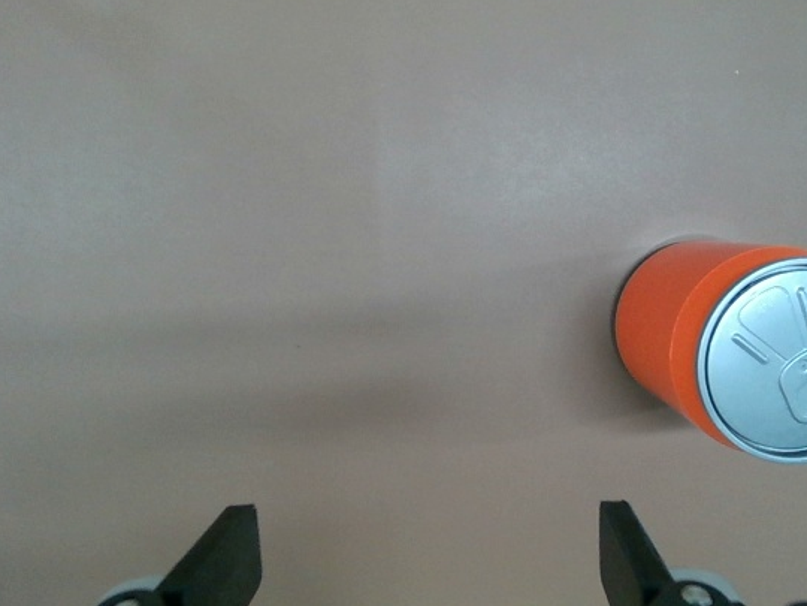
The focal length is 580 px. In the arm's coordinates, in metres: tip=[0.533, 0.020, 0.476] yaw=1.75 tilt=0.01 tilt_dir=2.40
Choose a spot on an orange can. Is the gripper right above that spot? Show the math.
Orange can: at (771, 343)
Spot straight below the gripper: (452, 305)
Offset right in the image ≈ 0.257 m
Offset up in the image ≈ -0.012 m
Image right, in the arm's axes = (cos(yaw), sin(yaw)) = (cos(1.75), sin(1.75)) = (-0.178, 0.984)
Image up, in the arm's axes = (-sin(yaw), cos(yaw)) = (-0.984, -0.178)
Move = offset right · image right + offset up · image up = 0.257 · (-0.178, 0.984) + (-0.012) · (-0.984, -0.178) = (-0.034, 0.255) m
New position = tip + move = (0.533, 0.020) + (-0.034, 0.255) = (0.499, 0.275) m
Distance to move = √((-0.034)² + 0.255²) = 0.257 m
Lined up (within 0.02 m)? 0.257 ≥ 0.02, so no
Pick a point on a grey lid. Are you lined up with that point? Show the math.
Grey lid: at (801, 343)
Spot straight below the gripper: (452, 305)
Offset right in the image ≈ 0.281 m
Offset up in the image ≈ -0.012 m
Image right, in the arm's axes = (cos(yaw), sin(yaw)) = (cos(1.75), sin(1.75)) = (-0.178, 0.984)
Image up, in the arm's axes = (-sin(yaw), cos(yaw)) = (-0.984, -0.178)
Move = offset right · image right + offset up · image up = 0.281 · (-0.178, 0.984) + (-0.012) · (-0.984, -0.178) = (-0.038, 0.279) m
New position = tip + move = (0.533, 0.020) + (-0.038, 0.279) = (0.495, 0.299) m
Distance to move = √((-0.038)² + 0.279²) = 0.282 m
Lined up (within 0.02 m)? 0.282 ≥ 0.02, so no
